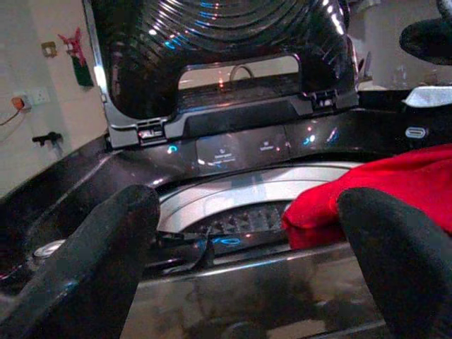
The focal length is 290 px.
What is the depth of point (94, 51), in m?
0.452
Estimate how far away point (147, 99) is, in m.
0.464
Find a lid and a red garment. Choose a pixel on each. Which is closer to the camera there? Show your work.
Lid: pixel (148, 42), depth ≈ 44.7 cm
Red garment: pixel (417, 176), depth ≈ 18.4 cm
Depths: 18.4 < 44.7
Answer: red garment
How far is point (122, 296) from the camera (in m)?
0.075
